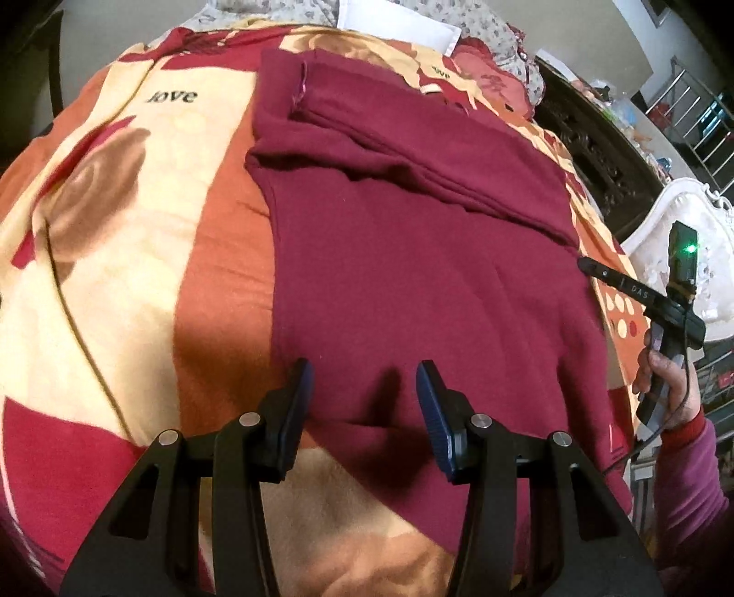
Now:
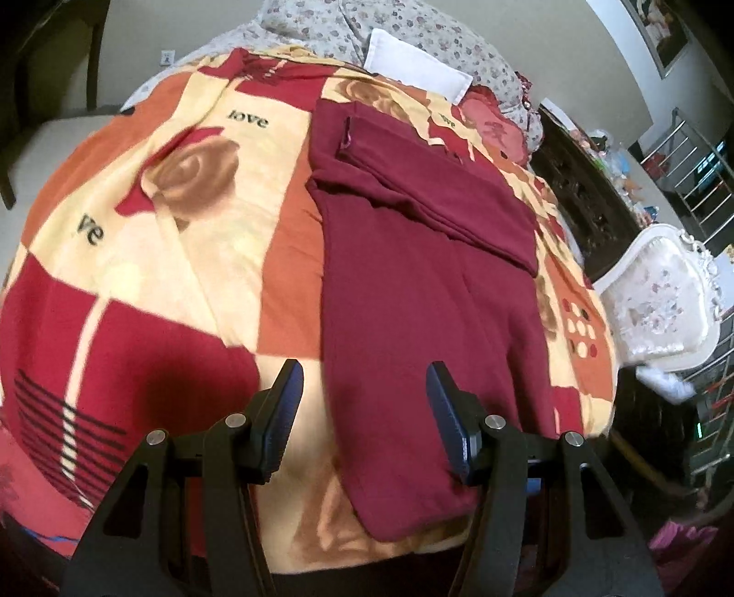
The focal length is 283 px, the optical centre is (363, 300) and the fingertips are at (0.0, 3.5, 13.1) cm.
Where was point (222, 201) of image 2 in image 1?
[117, 218]
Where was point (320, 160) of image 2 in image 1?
[263, 126]
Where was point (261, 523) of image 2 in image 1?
out of view
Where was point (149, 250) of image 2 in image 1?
[33, 318]
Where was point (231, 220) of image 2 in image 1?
[127, 243]
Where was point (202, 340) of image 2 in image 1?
[102, 441]
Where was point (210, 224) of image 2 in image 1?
[99, 257]
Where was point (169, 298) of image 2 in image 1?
[58, 387]
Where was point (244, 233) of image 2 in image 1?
[144, 258]
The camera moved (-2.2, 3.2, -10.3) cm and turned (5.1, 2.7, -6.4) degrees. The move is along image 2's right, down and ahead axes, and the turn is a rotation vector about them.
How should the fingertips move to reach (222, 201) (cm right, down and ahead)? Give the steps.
In image 1: (117, 218)
Lens distortion: too large to triangulate
Depth by eye ~ 21.4 cm
Right of the camera ~ -12.3 cm
Down from the camera ~ -8.6 cm
Offset = (right, down, depth) - fingertips = (-12.3, -8.6, 21.4) - (0.0, 3.5, 13.1) = (-12.3, -12.1, 8.3) cm
Is that point where the fingertips would close? no
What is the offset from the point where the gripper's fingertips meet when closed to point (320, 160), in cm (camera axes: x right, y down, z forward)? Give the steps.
In image 1: (263, 126)
Lens distortion: too large to triangulate
Depth by eye ~ 28.6 cm
Right of the camera ~ -4.8 cm
Down from the camera ~ -15.6 cm
Offset = (right, down, depth) - fingertips = (-4.8, -15.6, 28.6) - (0.0, 3.5, 13.1) = (-4.8, -19.1, 15.5) cm
Is that point where the fingertips would close? no
